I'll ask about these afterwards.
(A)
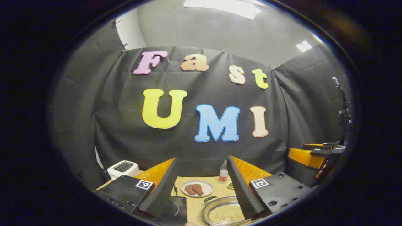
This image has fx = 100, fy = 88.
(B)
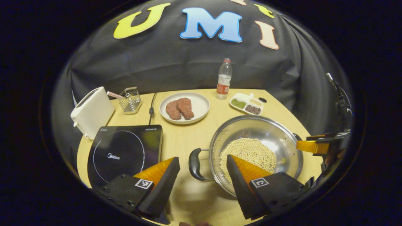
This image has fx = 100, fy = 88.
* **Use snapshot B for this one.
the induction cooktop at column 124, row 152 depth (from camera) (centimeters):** 18.4
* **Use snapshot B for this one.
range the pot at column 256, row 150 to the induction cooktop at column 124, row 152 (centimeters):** 35.9
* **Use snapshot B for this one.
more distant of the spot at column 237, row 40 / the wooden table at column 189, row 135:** spot at column 237, row 40
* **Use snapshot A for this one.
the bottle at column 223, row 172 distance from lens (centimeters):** 54.7
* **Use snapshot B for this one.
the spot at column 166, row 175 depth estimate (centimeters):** 8.8
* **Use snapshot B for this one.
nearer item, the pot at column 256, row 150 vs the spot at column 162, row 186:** spot at column 162, row 186
